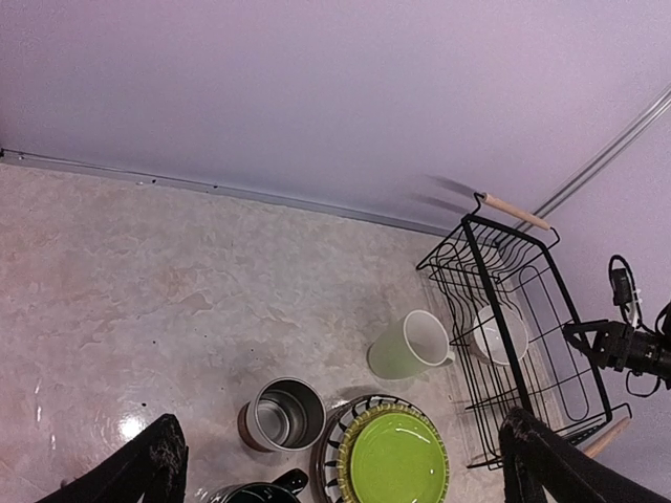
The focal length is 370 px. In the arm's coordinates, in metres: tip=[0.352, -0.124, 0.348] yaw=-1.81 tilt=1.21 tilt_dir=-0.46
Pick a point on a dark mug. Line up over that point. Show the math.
Dark mug: at (283, 489)
Going straight down, the gripper lands at: (181, 478)
Gap right in the image ≈ 0.083 m
Gap up in the image ≈ -0.003 m
Image right, in the arm's axes = (cos(yaw), sin(yaw)) = (cos(-1.81), sin(-1.81)) = (-0.237, -0.972)
Image up, in the arm's axes = (-sin(yaw), cos(yaw)) = (0.972, -0.237)
Move = gap right * image right + gap up * image up = 0.083 * (-0.237, -0.972) + (-0.003) * (0.972, -0.237) = (-0.023, -0.080) m
Target = tip + move = (0.352, -0.124) + (-0.023, -0.080) = (0.329, -0.204) m
Distance to move = sqrt((-0.023)^2 + (-0.080)^2) = 0.083 m
Lined up already (within 0.02 m)? 0.083 >= 0.02, so no
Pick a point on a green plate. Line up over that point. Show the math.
Green plate: at (399, 458)
Going straight down, the gripper lands at: (181, 478)
Gap right in the image ≈ 0.259 m
Gap up in the image ≈ 0.043 m
Image right, in the arm's axes = (cos(yaw), sin(yaw)) = (cos(-1.81), sin(-1.81)) = (-0.237, -0.972)
Image up, in the arm's axes = (-sin(yaw), cos(yaw)) = (0.972, -0.237)
Move = gap right * image right + gap up * image up = 0.259 * (-0.237, -0.972) + 0.043 * (0.972, -0.237) = (-0.020, -0.262) m
Target = tip + move = (0.352, -0.124) + (-0.020, -0.262) = (0.332, -0.386) m
Distance to move = sqrt((-0.020)^2 + (-0.262)^2) = 0.263 m
Lined up already (within 0.02 m)? 0.263 >= 0.02, so no
